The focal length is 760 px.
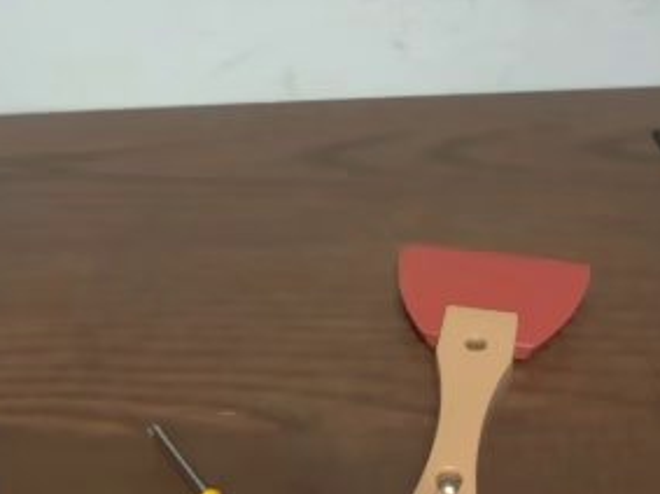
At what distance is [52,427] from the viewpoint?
337 millimetres

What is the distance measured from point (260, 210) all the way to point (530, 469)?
9.63 inches

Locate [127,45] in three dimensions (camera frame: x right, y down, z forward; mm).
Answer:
(-161, -161, 603)

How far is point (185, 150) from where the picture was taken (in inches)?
21.89

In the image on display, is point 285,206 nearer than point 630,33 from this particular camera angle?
Yes

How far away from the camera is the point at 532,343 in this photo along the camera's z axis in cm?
33.8

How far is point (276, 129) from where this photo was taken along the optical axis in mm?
576

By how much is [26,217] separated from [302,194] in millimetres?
177

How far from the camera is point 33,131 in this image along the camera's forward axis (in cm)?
60.3

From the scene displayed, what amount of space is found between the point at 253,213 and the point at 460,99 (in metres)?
0.218

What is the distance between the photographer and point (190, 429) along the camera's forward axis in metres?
0.330

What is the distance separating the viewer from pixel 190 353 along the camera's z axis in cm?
37.1

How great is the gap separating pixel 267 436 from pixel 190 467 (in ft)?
0.110

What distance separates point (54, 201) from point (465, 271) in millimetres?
284

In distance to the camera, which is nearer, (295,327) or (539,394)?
(539,394)

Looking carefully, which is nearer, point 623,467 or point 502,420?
point 623,467

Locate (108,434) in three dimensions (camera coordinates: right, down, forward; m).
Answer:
(-0.095, 0.081, 0.331)

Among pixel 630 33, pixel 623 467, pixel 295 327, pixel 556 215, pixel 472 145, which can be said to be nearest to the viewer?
pixel 623 467

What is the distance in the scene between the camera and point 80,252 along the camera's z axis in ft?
1.491

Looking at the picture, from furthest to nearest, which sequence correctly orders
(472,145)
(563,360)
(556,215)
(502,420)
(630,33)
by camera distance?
(630,33), (472,145), (556,215), (563,360), (502,420)

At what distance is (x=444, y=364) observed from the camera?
0.327 metres

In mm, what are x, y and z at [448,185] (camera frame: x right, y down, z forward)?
(77, -40, 490)

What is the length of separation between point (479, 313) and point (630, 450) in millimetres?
88
